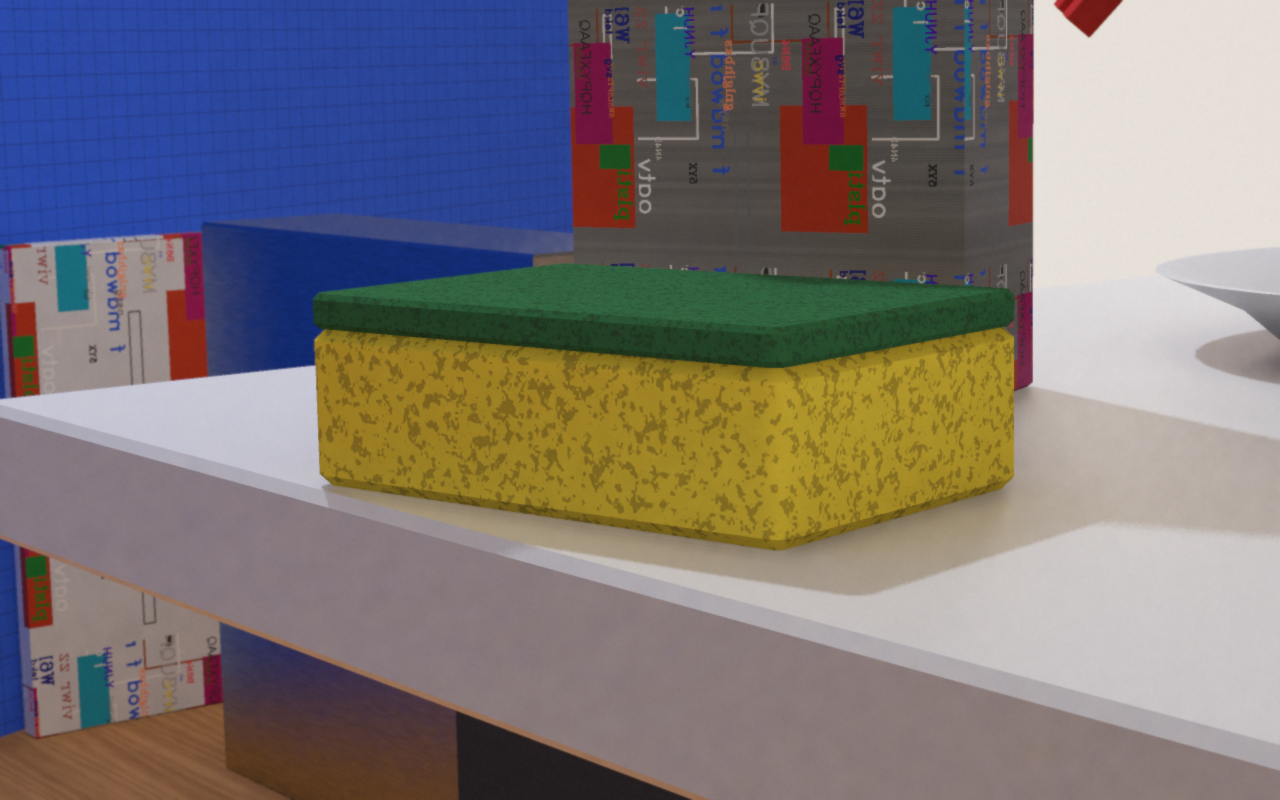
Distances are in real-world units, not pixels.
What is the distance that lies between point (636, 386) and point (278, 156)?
147.58 inches

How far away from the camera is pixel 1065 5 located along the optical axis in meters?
1.184

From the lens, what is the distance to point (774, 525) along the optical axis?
0.353m

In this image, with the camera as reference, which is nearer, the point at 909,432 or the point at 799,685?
the point at 799,685

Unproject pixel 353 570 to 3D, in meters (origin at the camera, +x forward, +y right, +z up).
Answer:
(0.402, -0.047, -0.028)

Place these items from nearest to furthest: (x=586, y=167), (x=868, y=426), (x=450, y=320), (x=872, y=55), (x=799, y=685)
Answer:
1. (x=799, y=685)
2. (x=868, y=426)
3. (x=450, y=320)
4. (x=872, y=55)
5. (x=586, y=167)

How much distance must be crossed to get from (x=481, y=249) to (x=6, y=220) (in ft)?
3.553

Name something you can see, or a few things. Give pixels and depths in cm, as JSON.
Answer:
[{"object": "sponge", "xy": [670, 397], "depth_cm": 36.2}]

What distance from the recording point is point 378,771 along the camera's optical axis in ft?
9.991

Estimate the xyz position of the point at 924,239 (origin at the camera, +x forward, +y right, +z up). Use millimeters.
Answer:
(484, 57, 32)

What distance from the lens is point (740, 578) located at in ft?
1.106

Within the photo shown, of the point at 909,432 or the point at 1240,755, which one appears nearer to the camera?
the point at 1240,755

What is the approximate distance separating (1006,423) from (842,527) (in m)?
0.046

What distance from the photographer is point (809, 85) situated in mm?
492

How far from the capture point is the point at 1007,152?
0.498m

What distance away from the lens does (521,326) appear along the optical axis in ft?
1.246

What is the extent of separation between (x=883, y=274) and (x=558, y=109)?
169.99 inches

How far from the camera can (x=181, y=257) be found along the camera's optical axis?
3615 mm
